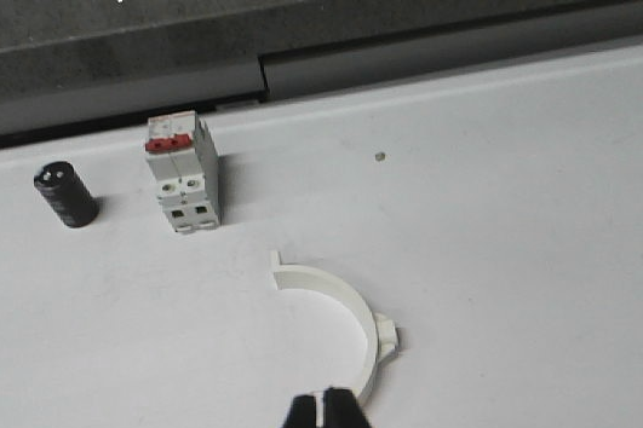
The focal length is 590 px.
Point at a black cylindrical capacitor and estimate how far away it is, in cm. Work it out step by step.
Position in the image: (58, 181)
Opposite edges: (51, 205), (81, 183)
Size in pixels = √((81 - 51)² + (205 - 183)²) = 37 px
Actual size ≈ 2.7 cm
Distance from the camera = focal length · actual size / size in pixels = 590 · 2.7 / 37 = 43.1 cm
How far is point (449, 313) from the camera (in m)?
0.386
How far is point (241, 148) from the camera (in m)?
0.504
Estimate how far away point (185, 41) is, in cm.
46.5
